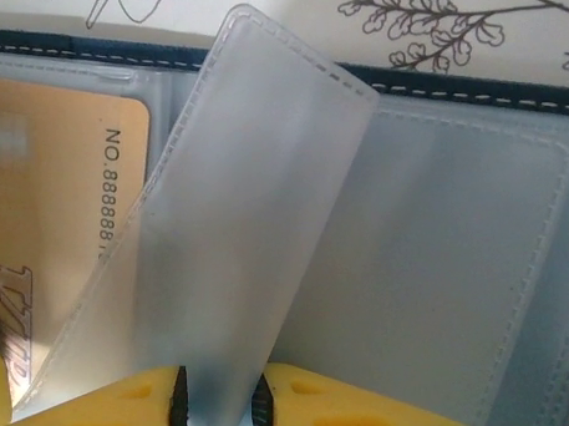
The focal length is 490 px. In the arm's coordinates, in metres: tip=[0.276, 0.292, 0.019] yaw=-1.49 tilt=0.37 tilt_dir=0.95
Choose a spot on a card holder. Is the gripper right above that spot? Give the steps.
Card holder: at (453, 292)
Going straight down, the gripper lands at: (221, 386)
Error right in the image ~ 0.038 m
Error up in the image ~ 0.024 m
Image right, in the arm's axes = (cos(yaw), sin(yaw)) = (cos(-1.49), sin(-1.49)) = (0.081, -0.997)
Image up, in the arm's axes = (-sin(yaw), cos(yaw)) = (0.997, 0.081)
Move = error right * image right + error up * image up = 0.038 * (0.081, -0.997) + 0.024 * (0.997, 0.081) = (0.027, -0.036) m
New position = tip + move = (0.276, 0.292) + (0.027, -0.036) = (0.303, 0.256) m
Length of the move = sqrt(0.027**2 + (-0.036)**2) = 0.045 m
Lined up (within 0.02 m)? 0.045 >= 0.02, so no
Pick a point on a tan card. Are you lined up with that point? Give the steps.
Tan card: at (19, 176)
Going straight down, the gripper lands at: (221, 386)
Error right in the image ~ -0.038 m
Error up in the image ~ 0.040 m
Image right, in the arm's axes = (cos(yaw), sin(yaw)) = (cos(-1.49), sin(-1.49)) = (0.081, -0.997)
Image up, in the arm's axes = (-sin(yaw), cos(yaw)) = (0.997, 0.081)
Move = error right * image right + error up * image up = -0.038 * (0.081, -0.997) + 0.040 * (0.997, 0.081) = (0.037, 0.041) m
New position = tip + move = (0.276, 0.292) + (0.037, 0.041) = (0.313, 0.333) m
Length of the move = sqrt(0.037**2 + 0.041**2) = 0.055 m
Lined up (within 0.02 m)? 0.055 >= 0.02, so no
